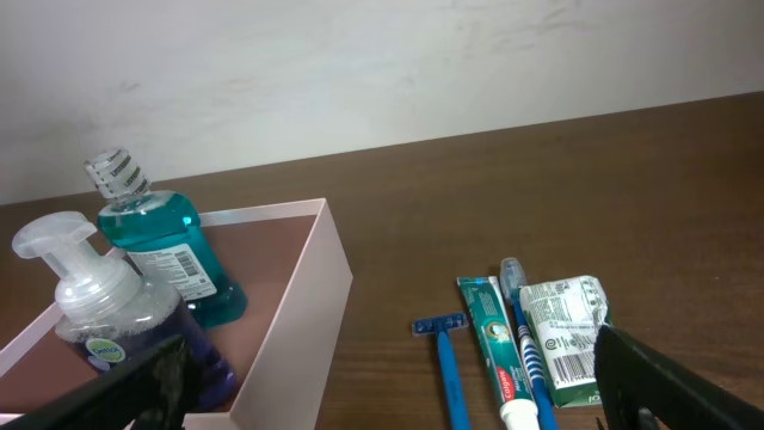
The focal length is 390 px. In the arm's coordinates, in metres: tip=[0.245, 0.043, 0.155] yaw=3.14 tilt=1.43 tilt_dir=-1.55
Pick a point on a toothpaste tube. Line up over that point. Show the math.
Toothpaste tube: pixel (518, 411)
Where the gripper would land: below the image
Error right in the image ≈ 0.051 m
Error up in the image ≈ 0.063 m
Image right, in the arm's axes = (cos(yaw), sin(yaw)) = (cos(3.14), sin(3.14)) = (-1.000, 0.002)
Image up, in the arm's axes = (-sin(yaw), cos(yaw)) = (-0.002, -1.000)
Move = error right × image right + error up × image up = 0.051 × (-1.000, 0.002) + 0.063 × (-0.002, -1.000) = (-0.051, -0.063) m
Target = tip + move = (0.245, 0.043) + (-0.051, -0.063) = (0.194, -0.020) m
Length of the move = √((-0.051)² + (-0.063)²) = 0.081 m
Lined up to begin with (within 0.02 m)? 0.081 ≥ 0.02, so no
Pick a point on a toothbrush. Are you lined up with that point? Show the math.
Toothbrush: pixel (513, 275)
Where the gripper would land: below the image
Error right in the image ≈ 0.078 m
Error up in the image ≈ 0.171 m
Image right, in the arm's axes = (cos(yaw), sin(yaw)) = (cos(3.14), sin(3.14)) = (-1.000, 0.002)
Image up, in the arm's axes = (-sin(yaw), cos(yaw)) = (-0.002, -1.000)
Move = error right × image right + error up × image up = 0.078 × (-1.000, 0.002) + 0.171 × (-0.002, -1.000) = (-0.078, -0.171) m
Target = tip + move = (0.245, 0.043) + (-0.078, -0.171) = (0.167, -0.128) m
Length of the move = √((-0.078)² + (-0.171)²) = 0.188 m
Lined up (within 0.02 m)? 0.188 ≥ 0.02, so no
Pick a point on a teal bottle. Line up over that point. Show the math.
Teal bottle: pixel (149, 222)
Where the gripper would land: below the image
Error right in the image ≈ -0.187 m
Error up in the image ≈ 0.181 m
Image right, in the arm's axes = (cos(yaw), sin(yaw)) = (cos(3.14), sin(3.14)) = (-1.000, 0.002)
Image up, in the arm's axes = (-sin(yaw), cos(yaw)) = (-0.002, -1.000)
Move = error right × image right + error up × image up = -0.187 × (-1.000, 0.002) + 0.181 × (-0.002, -1.000) = (0.187, -0.181) m
Target = tip + move = (0.245, 0.043) + (0.187, -0.181) = (0.432, -0.138) m
Length of the move = √(0.187² + (-0.181)²) = 0.260 m
Lined up to begin with (within 0.02 m)? 0.260 ≥ 0.02, so no
